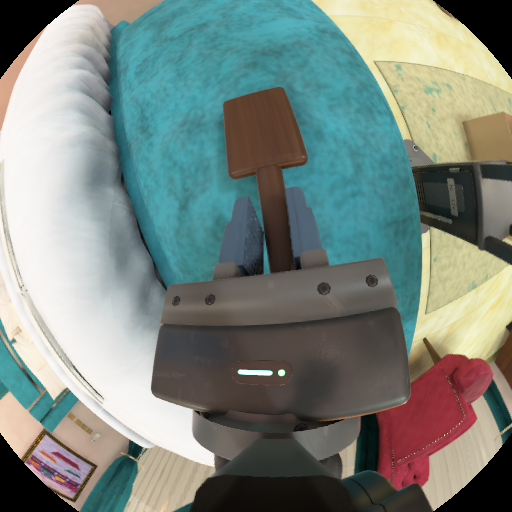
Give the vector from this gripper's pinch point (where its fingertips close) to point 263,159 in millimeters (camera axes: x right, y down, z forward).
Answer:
(-6, -48, 11)

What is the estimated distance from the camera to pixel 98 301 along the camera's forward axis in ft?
0.65

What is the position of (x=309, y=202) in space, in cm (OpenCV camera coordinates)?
(6.1, -6.1, 20.1)

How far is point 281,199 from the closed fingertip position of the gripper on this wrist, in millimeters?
15

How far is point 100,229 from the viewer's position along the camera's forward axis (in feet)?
0.72

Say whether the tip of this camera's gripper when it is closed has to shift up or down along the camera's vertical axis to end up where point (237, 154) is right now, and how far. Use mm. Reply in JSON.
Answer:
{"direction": "up", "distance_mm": 57}

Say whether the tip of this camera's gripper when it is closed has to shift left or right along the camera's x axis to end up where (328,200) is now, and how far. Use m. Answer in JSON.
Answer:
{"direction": "right", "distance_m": 0.070}

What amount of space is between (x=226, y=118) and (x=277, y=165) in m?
0.08

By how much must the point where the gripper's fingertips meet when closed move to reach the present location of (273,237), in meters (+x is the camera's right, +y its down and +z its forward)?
(0.001, 0.017, 0.007)

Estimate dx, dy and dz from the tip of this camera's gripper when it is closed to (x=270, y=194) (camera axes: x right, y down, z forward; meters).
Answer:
(-0.001, -0.016, 0.008)

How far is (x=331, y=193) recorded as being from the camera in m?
0.19

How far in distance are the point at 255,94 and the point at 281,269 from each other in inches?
6.95

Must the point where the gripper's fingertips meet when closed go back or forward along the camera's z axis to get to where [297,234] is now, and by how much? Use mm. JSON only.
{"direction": "back", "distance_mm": 41}

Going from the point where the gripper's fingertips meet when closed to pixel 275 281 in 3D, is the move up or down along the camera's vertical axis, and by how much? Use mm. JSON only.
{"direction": "down", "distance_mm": 39}

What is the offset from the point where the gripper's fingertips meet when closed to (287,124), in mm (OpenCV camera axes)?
(15, -84, 6)

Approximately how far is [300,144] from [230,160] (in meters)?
0.06

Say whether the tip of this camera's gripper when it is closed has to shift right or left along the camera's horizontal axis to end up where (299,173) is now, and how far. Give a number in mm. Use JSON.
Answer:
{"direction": "right", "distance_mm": 37}

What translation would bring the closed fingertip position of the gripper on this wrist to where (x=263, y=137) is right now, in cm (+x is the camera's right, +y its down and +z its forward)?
(-0.6, -7.2, 1.1)

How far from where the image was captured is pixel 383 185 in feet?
0.58

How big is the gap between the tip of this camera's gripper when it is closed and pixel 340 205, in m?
0.11
